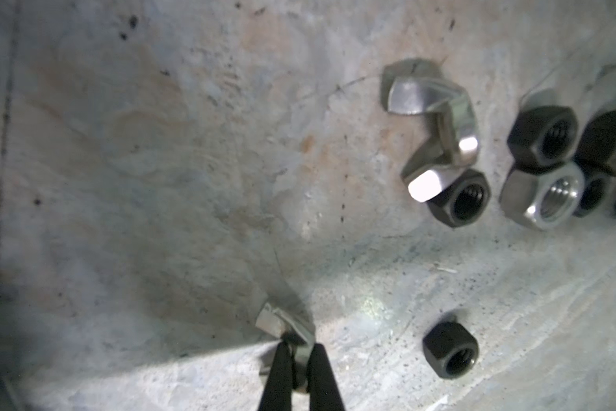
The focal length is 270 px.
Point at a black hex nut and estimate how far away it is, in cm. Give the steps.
Location: (544, 128)
Edge pixels: (534, 108), (553, 165)
Span in pixels = sqrt((553 - 534)^2 + (165 - 108)^2) = 60 px
Real span: about 2.0 cm
Distance from the camera = focal length * real span / span in pixels = 270 * 2.0 / 60 = 9.0 cm
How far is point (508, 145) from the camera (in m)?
0.098
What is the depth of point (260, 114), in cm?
7.4
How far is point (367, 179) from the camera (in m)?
0.089
